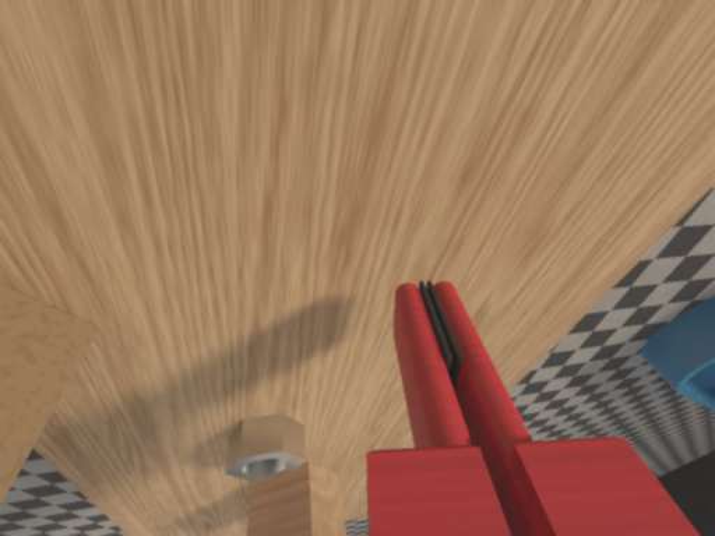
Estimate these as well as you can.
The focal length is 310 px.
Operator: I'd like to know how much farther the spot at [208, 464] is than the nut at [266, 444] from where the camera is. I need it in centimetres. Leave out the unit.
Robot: 3.5
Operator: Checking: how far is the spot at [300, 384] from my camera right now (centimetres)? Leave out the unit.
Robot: 13.6
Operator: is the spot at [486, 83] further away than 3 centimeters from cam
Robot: Yes
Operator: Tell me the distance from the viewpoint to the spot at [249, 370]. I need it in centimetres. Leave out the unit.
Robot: 12.3
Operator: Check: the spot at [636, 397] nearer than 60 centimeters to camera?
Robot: Yes
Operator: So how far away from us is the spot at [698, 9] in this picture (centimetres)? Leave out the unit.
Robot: 6.6
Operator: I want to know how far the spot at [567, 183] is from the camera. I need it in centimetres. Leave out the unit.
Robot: 9.0
